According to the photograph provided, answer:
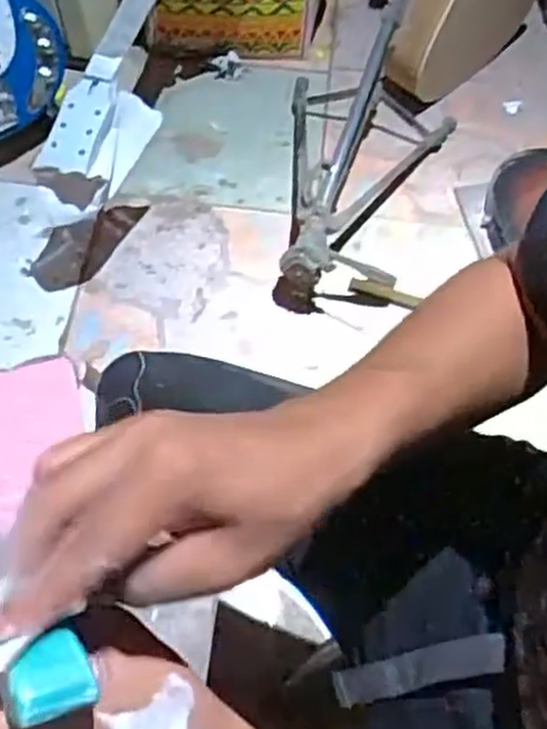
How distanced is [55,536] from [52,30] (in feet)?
4.102

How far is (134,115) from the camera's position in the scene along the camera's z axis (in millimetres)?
1158

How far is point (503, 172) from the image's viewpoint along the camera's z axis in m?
1.398

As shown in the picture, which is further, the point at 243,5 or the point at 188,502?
the point at 243,5

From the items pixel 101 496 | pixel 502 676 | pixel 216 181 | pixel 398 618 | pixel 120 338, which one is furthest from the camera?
pixel 216 181

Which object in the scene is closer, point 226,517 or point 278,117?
point 226,517

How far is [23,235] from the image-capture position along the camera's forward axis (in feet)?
4.464

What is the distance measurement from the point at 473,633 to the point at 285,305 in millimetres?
873

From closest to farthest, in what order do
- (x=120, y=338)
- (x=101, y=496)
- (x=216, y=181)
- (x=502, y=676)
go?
(x=101, y=496) → (x=502, y=676) → (x=120, y=338) → (x=216, y=181)

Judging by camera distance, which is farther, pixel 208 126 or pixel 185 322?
pixel 208 126

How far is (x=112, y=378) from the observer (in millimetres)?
714

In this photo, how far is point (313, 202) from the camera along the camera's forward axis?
1.287m

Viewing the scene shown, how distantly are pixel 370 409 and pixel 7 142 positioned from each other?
1250 mm

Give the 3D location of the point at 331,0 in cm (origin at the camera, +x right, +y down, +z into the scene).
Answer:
(12.5, -78.3, 164.0)

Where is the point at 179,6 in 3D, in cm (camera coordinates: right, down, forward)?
(-18.3, -69.9, 147.0)

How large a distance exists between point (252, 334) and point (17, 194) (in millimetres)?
511

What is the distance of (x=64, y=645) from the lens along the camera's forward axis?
27.7 cm

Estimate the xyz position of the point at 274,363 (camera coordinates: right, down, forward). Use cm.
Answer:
(0.1, -0.3, 130.7)

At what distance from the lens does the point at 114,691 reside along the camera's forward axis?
1.030ft

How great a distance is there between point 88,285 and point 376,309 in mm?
499

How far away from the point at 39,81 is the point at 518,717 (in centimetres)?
126.5

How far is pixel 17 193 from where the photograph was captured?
54.71 inches

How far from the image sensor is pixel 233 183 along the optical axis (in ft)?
4.764
